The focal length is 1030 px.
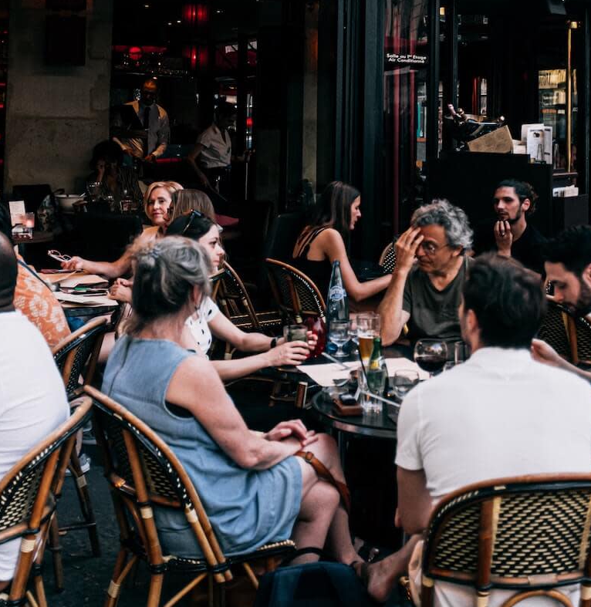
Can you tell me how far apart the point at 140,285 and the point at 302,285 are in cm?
279

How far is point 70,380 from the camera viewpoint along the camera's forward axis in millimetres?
4006

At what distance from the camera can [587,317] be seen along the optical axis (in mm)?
5086

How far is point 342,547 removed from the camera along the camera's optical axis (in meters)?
3.67

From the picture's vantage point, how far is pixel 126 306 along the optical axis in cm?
528

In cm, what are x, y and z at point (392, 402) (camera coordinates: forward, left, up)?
(359, -34, -34)

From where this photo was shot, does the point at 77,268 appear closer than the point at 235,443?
No

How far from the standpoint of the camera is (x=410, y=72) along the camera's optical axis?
9437 mm

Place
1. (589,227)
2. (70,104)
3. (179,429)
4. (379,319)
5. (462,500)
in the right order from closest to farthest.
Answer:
(462,500) → (179,429) → (589,227) → (379,319) → (70,104)

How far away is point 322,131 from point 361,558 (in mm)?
7096

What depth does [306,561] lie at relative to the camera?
342 cm

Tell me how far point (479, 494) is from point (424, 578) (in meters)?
0.35

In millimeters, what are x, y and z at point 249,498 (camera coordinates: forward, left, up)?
(3264, 145, -615)

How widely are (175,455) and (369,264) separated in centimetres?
442

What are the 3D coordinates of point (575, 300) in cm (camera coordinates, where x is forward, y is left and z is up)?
(366, -99, 1)

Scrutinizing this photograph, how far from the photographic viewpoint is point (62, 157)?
10.6 metres

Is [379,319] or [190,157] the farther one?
[190,157]

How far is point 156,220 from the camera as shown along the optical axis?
6405 millimetres

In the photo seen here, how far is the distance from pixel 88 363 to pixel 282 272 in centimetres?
192

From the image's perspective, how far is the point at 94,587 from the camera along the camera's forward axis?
411 centimetres

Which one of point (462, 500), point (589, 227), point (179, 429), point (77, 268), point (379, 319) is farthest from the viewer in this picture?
point (77, 268)

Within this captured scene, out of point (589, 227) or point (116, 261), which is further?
point (116, 261)

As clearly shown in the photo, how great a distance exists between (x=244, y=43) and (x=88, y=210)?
6067mm
